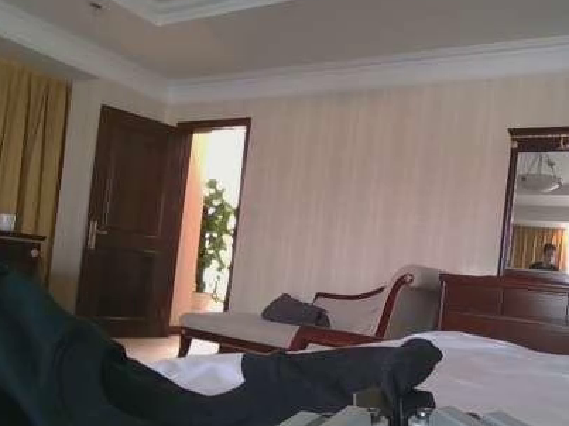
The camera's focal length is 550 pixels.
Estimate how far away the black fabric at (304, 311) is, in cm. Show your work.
Actual size ≈ 45.1 cm
Opposite edges: (268, 305), (327, 315)
Size in the image = √((327 − 268)² + (315 − 305)²) = 60 px
Distance from the camera = focal length × actual size ÷ size in the image = 550 × 45.1 ÷ 60 = 413.4 cm
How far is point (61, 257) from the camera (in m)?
4.819
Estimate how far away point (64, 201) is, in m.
4.868
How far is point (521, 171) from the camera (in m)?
3.616
